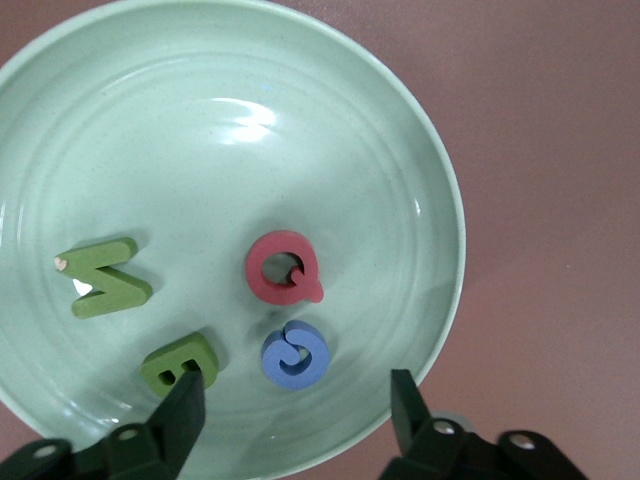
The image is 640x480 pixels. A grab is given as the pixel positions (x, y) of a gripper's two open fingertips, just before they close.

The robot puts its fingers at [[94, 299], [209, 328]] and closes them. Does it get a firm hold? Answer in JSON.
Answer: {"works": false, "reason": "misses"}

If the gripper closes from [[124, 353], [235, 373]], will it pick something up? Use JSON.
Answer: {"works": true}

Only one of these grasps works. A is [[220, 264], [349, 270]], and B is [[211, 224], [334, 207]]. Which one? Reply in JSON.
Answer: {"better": "A", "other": "misses"}

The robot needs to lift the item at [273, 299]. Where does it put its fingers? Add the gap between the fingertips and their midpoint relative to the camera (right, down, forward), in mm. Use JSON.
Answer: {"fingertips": [[222, 278], [340, 257]], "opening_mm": 54, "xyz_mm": [-18, 12, 176]}

